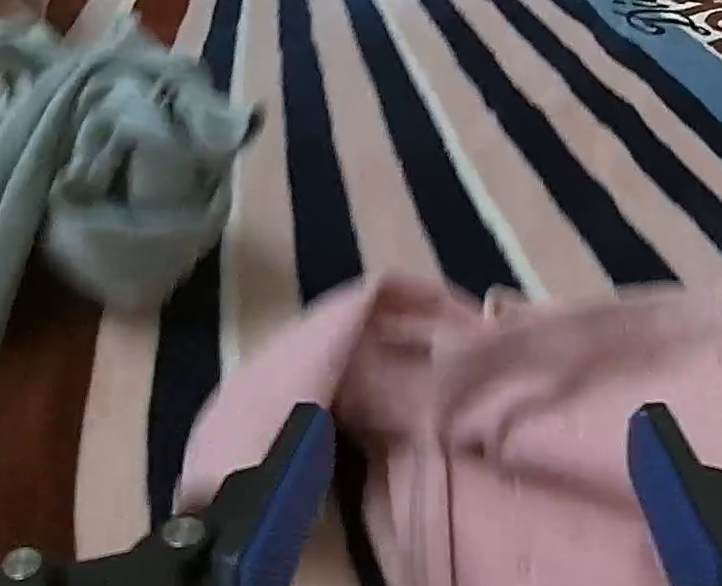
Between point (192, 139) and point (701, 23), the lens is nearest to point (192, 139).
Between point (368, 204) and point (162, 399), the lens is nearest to point (162, 399).
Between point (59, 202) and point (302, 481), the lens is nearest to point (302, 481).
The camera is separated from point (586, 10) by forty-nine centimetres.
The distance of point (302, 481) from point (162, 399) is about sixteen centimetres.
